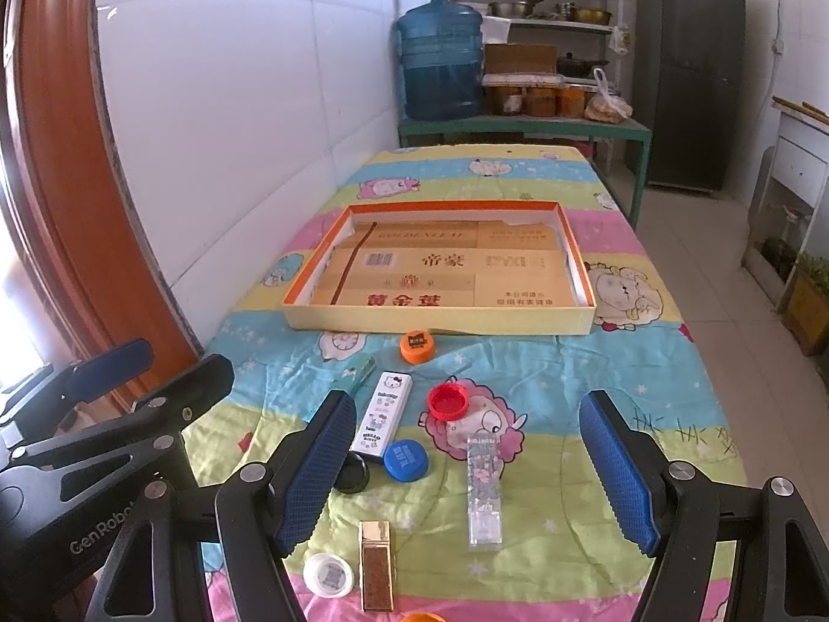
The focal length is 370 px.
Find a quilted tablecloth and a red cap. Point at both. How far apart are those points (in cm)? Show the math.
Quilted tablecloth: pixel (598, 367), depth ≈ 30.6 cm
Red cap: pixel (449, 401), depth ≈ 28.5 cm
Difference in the image plane ≈ 13.0 cm
Depth difference = 30.6 − 28.5 = 2.1 cm
Straight-line distance = √(difference in the image plane² + depth difference²) = √(13.0² + 2.1²) = 13.2 cm
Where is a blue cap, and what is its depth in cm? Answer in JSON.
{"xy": [406, 461], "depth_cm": 23.1}
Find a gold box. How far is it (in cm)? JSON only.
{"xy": [376, 566], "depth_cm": 16.9}
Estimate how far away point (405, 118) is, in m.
1.116
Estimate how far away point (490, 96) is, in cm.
109.0
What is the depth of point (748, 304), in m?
1.142
